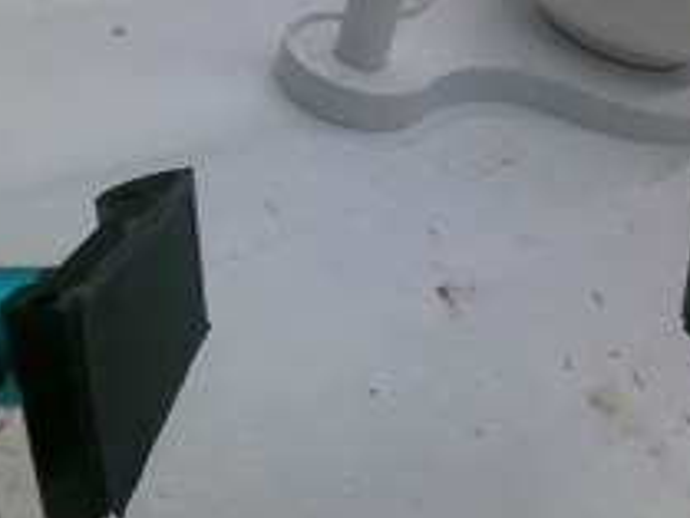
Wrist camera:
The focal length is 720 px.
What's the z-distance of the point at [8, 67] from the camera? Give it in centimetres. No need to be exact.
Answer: 24 centimetres
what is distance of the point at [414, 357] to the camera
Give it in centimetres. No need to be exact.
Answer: 19 centimetres
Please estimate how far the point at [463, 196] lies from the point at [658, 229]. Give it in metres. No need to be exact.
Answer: 0.07 metres
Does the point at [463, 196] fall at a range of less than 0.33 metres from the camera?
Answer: Yes
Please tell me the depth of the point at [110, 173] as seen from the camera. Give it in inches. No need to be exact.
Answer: 8 inches
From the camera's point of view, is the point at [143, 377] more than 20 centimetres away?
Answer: No
